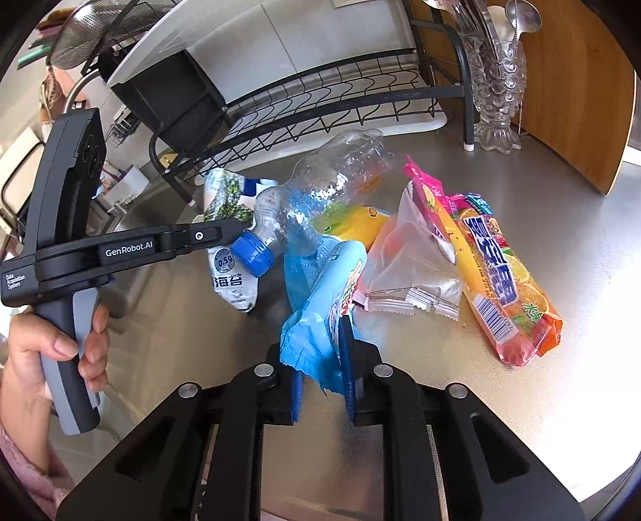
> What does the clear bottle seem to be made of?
It seems to be made of transparent plastic.
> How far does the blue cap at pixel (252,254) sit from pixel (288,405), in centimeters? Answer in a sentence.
Pixel (288,405) and the blue cap at pixel (252,254) sit about 10.2 cm from each other.
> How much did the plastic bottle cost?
Can't tell from the photo.
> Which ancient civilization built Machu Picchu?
The Inca.
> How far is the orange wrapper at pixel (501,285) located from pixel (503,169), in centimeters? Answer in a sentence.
The distance of the orange wrapper at pixel (501,285) from pixel (503,169) is about 14.3 cm.
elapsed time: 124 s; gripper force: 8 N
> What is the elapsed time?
124 s
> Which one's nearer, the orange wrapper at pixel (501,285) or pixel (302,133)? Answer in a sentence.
Weighing the orange wrapper at pixel (501,285) against pixel (302,133) for camera distance, the nearer is the orange wrapper at pixel (501,285).
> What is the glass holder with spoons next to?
The black wire rack.
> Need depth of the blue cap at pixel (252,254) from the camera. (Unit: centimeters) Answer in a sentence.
Seen from the camera, the blue cap at pixel (252,254) lies at a depth of 15.1 cm.
